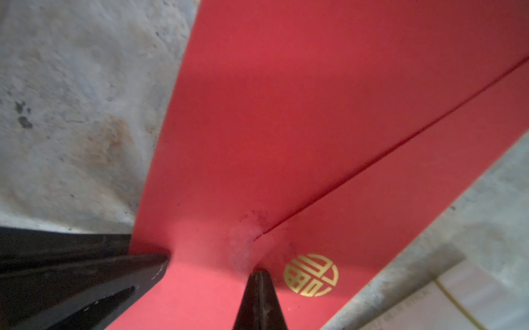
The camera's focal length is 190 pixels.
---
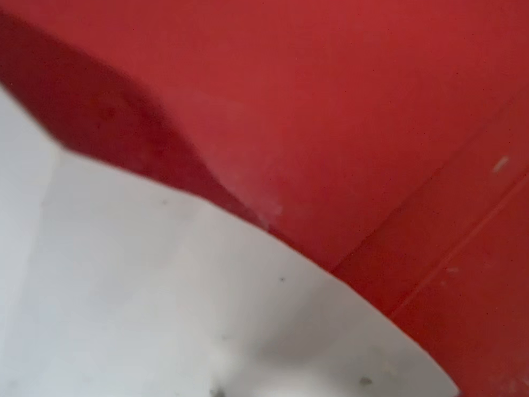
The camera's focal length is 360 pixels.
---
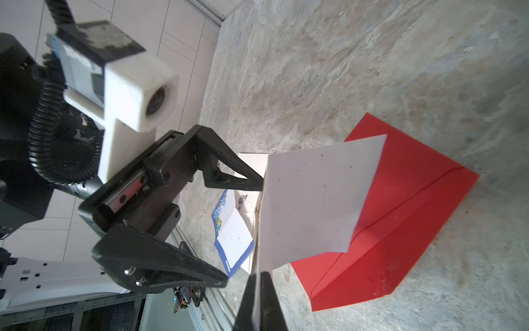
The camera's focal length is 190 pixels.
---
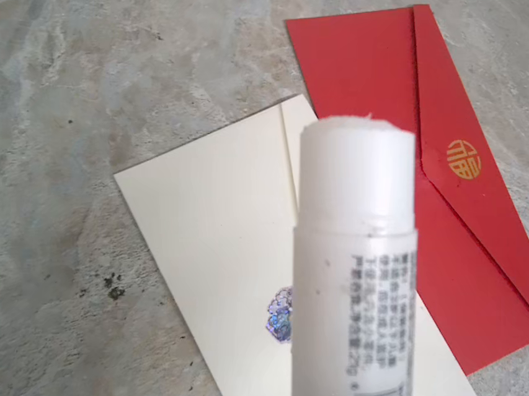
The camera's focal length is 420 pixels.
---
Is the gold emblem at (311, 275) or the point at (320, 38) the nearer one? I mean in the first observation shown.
point at (320, 38)
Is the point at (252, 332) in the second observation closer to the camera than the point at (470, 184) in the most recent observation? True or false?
True
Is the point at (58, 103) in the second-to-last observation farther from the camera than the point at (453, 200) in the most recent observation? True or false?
False
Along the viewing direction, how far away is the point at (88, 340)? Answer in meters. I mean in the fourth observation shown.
0.201
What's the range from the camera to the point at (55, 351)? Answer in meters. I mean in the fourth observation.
0.198
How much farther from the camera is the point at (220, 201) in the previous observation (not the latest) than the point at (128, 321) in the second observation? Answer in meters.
0.387
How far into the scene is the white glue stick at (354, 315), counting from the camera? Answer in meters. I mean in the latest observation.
0.073
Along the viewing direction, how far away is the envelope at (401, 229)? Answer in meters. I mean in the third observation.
0.192
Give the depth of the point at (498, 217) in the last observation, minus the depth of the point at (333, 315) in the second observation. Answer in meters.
0.162
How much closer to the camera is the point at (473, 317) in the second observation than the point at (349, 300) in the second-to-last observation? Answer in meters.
0.148
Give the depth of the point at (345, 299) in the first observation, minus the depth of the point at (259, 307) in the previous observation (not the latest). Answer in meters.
0.024
